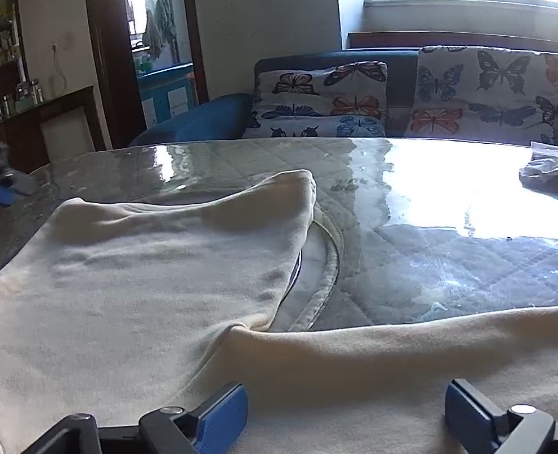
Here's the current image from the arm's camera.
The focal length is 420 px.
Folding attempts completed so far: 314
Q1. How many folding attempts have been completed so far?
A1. 314 attempts

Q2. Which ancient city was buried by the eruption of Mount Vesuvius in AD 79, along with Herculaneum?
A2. Pompeii

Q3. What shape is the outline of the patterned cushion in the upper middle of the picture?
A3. It is roughly rectangular.

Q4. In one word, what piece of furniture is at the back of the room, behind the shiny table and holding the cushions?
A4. Sofa

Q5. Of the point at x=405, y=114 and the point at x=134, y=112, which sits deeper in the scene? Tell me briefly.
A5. It's the point at x=134, y=112.

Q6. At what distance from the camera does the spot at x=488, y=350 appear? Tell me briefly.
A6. The depth is 0.160 m.

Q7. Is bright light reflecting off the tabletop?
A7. Yes, it is.

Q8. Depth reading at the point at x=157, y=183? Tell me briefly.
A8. Maybe 0.491 m.

